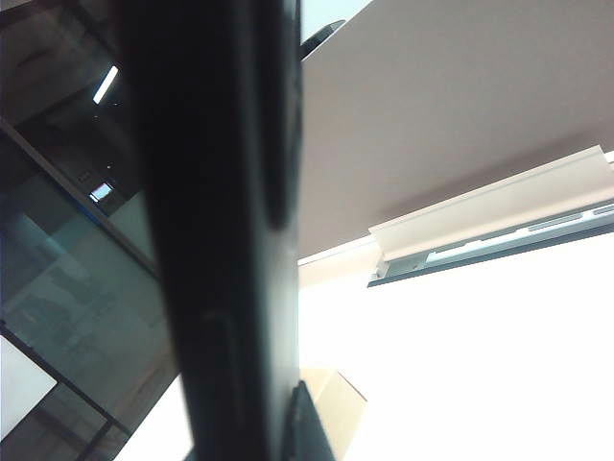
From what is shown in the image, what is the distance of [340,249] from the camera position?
90.3 centimetres

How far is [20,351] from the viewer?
6.108 feet

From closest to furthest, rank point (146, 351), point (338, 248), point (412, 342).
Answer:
point (412, 342) < point (338, 248) < point (146, 351)

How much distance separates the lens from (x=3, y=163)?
2.783 meters

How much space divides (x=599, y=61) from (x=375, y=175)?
34.0 cm

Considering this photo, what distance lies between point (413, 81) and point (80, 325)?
2.854 m

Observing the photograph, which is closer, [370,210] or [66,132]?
[370,210]

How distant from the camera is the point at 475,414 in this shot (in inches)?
16.52

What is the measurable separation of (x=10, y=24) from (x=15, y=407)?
255.5 centimetres

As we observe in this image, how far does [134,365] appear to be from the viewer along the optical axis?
9.607 ft

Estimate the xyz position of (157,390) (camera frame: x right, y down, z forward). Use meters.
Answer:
(-1.046, 1.089, 2.963)

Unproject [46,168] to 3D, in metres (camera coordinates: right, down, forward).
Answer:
(-1.759, -0.400, 2.900)

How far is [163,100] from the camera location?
0.049 meters

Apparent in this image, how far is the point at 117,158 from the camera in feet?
10.652

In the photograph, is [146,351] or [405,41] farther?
[146,351]

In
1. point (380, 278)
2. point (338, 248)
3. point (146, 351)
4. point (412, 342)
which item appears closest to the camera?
point (412, 342)

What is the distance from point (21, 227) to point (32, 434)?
4.056ft

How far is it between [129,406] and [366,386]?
2.779 metres

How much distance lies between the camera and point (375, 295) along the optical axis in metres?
0.705

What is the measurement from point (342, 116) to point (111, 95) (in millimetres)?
3182

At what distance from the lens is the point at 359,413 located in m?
0.514

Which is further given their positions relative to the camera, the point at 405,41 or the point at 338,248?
the point at 338,248

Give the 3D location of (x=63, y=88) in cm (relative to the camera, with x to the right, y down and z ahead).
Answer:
(-177.4, -99.9, 312.5)
